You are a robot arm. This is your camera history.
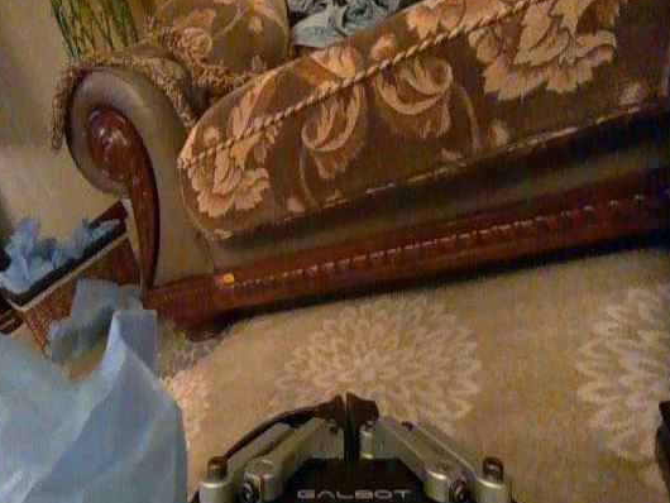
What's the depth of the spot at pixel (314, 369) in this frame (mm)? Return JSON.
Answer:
{"answer_mm": 942}
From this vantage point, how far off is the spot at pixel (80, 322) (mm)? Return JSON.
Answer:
{"answer_mm": 1326}
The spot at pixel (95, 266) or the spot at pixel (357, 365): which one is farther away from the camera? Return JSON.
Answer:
{"answer": "spot at pixel (95, 266)"}
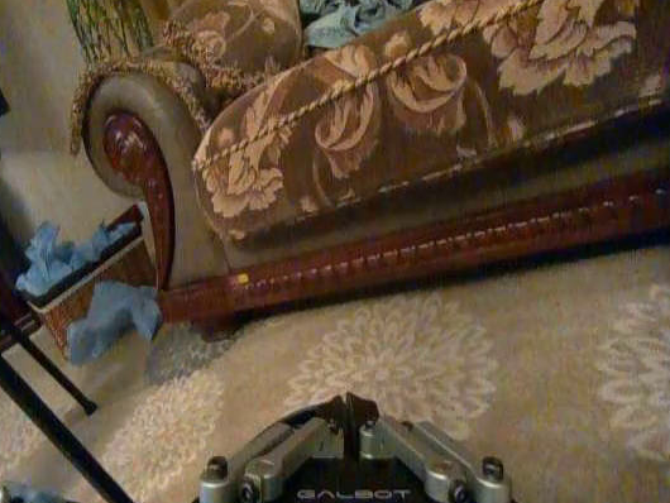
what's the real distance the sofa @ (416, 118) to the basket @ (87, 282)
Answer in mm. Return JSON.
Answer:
{"answer_mm": 1264}
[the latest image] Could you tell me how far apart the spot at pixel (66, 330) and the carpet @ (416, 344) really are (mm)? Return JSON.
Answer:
{"answer_mm": 1222}
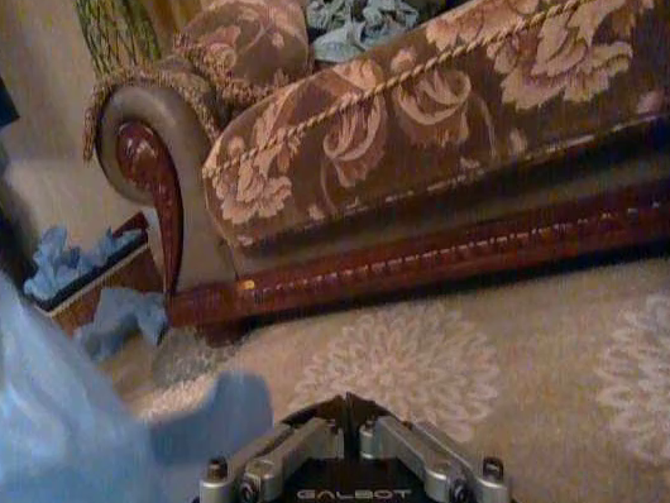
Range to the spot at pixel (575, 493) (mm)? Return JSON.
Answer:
{"answer_mm": 596}
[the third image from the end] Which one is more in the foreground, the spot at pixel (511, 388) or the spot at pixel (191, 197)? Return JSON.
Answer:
{"answer": "spot at pixel (511, 388)"}
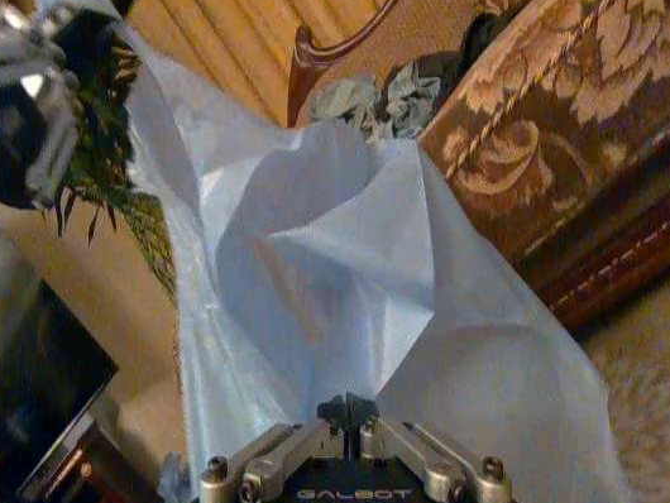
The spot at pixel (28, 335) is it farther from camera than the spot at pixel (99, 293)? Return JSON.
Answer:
{"answer": false}
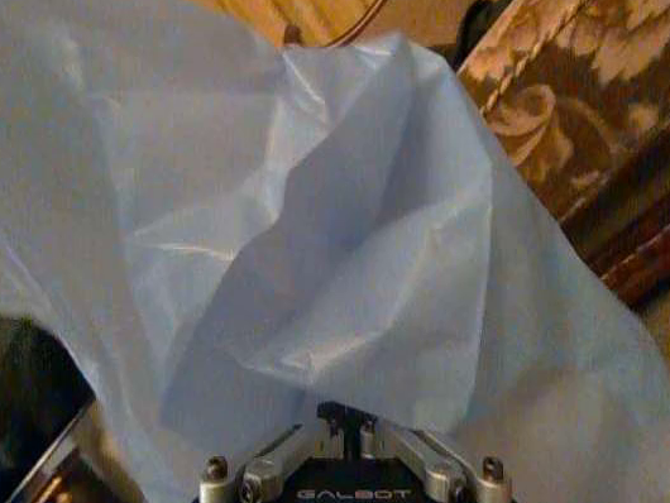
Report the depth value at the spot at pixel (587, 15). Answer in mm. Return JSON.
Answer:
{"answer_mm": 547}
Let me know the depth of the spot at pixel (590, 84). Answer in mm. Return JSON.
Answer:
{"answer_mm": 556}
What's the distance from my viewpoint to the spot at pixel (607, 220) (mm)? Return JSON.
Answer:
{"answer_mm": 679}
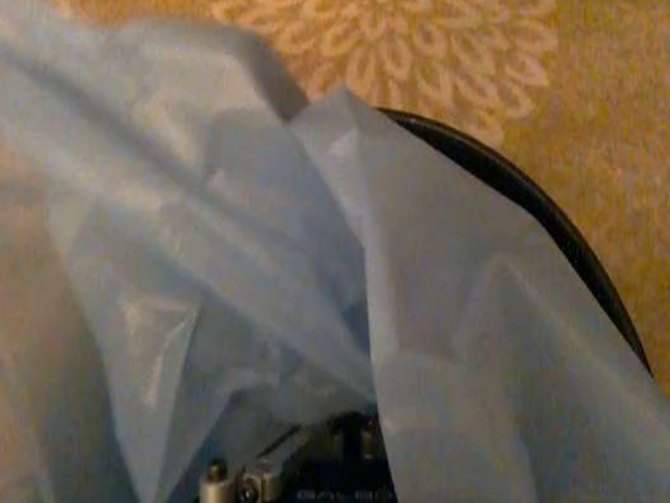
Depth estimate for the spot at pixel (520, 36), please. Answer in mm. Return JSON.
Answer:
{"answer_mm": 538}
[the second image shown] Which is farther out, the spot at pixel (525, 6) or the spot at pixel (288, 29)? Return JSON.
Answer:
{"answer": "spot at pixel (288, 29)"}
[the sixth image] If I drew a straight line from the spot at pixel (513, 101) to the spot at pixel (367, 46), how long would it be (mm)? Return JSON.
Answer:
{"answer_mm": 187}
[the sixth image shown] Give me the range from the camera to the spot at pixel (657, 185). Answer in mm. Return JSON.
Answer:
{"answer_mm": 482}
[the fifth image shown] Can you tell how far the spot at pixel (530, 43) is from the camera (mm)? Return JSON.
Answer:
{"answer_mm": 584}
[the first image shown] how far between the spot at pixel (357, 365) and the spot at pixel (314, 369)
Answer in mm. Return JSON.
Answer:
{"answer_mm": 105}
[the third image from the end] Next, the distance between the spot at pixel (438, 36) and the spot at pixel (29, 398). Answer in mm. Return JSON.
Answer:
{"answer_mm": 2134}
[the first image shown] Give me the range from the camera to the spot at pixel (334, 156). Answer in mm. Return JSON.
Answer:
{"answer_mm": 795}
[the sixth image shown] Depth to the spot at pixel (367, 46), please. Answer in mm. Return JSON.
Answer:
{"answer_mm": 531}
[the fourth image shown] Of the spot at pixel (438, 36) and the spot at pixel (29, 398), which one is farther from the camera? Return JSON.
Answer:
{"answer": "spot at pixel (29, 398)"}
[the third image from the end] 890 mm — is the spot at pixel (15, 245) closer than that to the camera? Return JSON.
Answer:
{"answer": false}
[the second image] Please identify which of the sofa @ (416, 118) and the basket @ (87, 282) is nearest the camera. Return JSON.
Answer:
{"answer": "sofa"}
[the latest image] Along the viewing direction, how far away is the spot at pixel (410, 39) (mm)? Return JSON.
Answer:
{"answer_mm": 534}
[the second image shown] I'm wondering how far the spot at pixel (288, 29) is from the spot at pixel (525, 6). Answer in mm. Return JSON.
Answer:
{"answer_mm": 607}
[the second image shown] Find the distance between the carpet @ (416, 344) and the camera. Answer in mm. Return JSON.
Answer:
{"answer_mm": 898}
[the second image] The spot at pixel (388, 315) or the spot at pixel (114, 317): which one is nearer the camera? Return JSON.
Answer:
{"answer": "spot at pixel (388, 315)"}
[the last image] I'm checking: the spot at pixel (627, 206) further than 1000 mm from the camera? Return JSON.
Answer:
{"answer": false}
